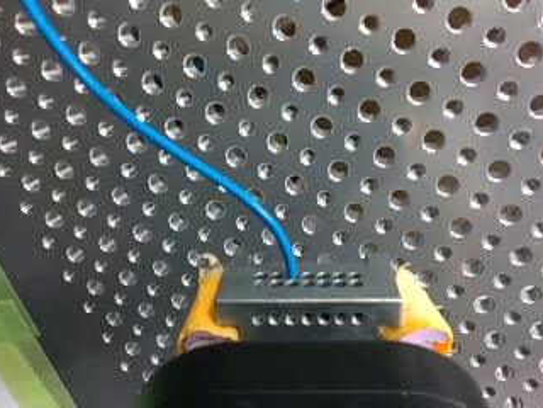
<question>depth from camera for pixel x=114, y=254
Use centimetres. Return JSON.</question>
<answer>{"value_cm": 25.7}</answer>
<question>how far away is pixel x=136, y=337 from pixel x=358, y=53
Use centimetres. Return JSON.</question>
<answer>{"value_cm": 18.4}</answer>
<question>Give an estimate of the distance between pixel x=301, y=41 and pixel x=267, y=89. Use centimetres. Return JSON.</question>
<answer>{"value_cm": 2.3}</answer>
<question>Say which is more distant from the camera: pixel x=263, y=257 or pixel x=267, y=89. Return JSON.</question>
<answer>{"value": "pixel x=263, y=257"}</answer>
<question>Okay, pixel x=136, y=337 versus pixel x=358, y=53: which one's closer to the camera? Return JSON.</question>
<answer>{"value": "pixel x=358, y=53"}</answer>
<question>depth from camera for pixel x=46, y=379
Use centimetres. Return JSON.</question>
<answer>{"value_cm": 30.4}</answer>
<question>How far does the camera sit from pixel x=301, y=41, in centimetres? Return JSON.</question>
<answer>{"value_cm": 19.7}</answer>
